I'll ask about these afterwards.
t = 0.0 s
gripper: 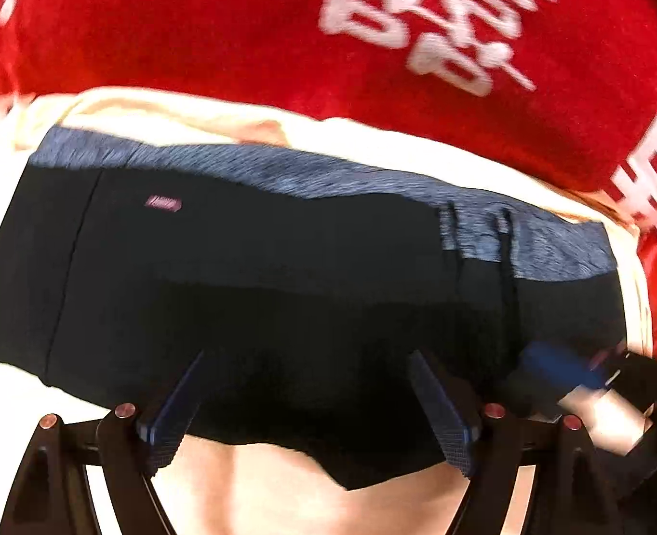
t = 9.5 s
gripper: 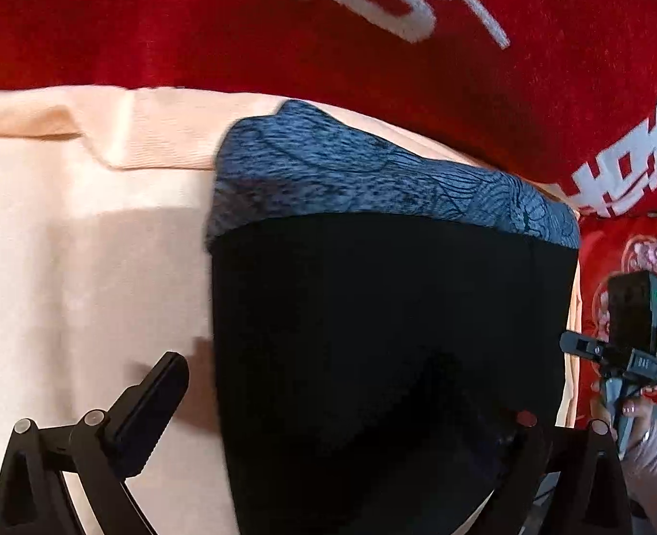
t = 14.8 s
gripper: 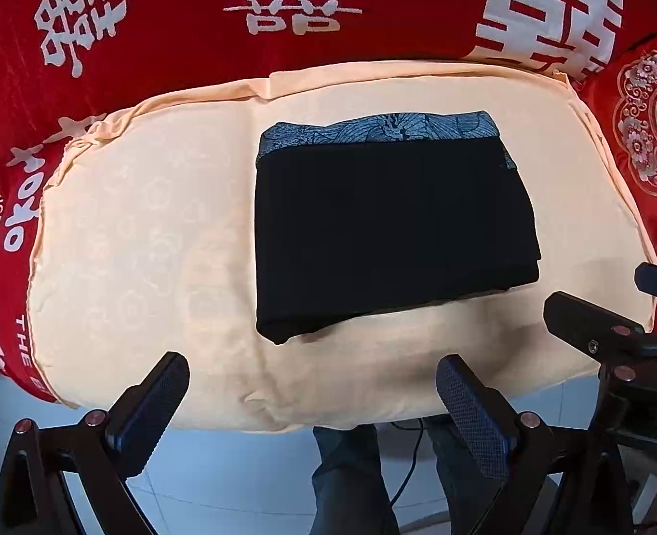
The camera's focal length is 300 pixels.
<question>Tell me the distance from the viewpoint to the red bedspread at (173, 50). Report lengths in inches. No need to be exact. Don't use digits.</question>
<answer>Twelve inches.</answer>
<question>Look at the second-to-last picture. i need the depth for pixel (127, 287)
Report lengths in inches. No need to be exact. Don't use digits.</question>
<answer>Four inches.</answer>
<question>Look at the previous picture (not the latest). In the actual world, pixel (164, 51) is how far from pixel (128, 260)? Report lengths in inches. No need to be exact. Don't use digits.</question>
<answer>Four inches.</answer>
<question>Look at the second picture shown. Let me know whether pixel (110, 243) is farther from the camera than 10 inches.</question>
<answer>No.</answer>
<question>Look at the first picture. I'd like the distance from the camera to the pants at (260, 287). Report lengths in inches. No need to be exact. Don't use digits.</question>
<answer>Seven inches.</answer>
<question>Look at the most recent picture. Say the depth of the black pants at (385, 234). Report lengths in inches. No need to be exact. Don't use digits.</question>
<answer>Ten inches.</answer>
